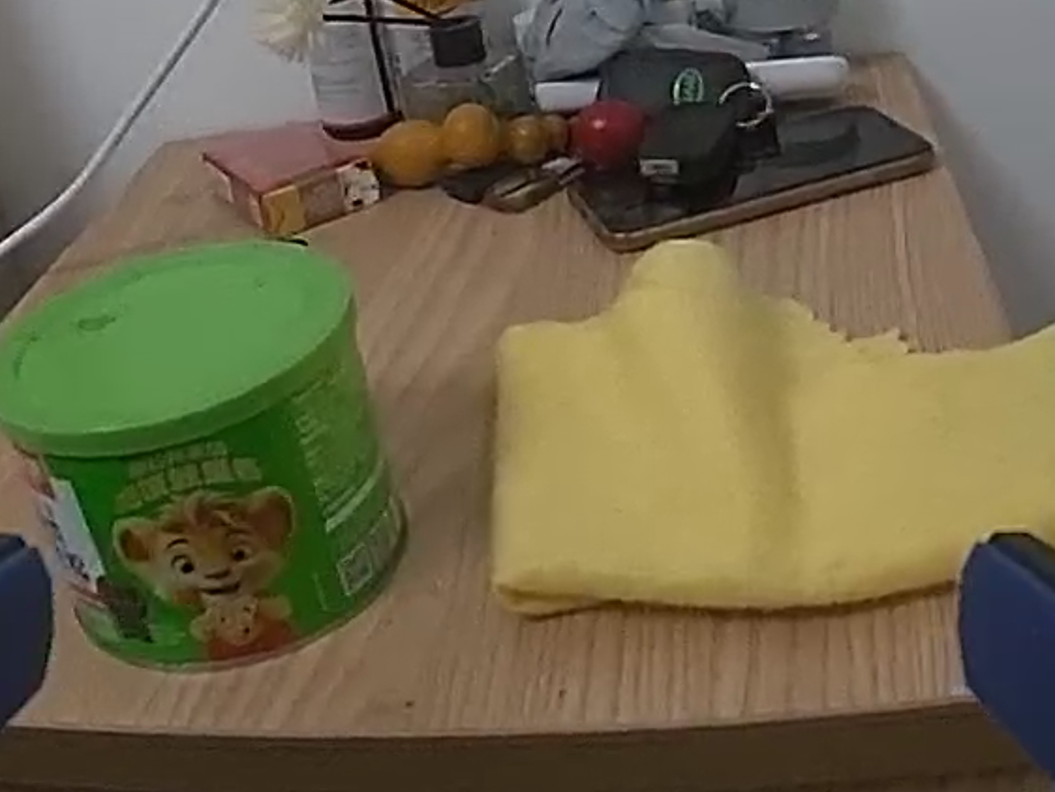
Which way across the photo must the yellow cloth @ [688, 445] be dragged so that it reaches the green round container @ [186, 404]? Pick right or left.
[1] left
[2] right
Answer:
1
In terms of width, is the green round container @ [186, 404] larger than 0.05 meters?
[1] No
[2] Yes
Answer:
2
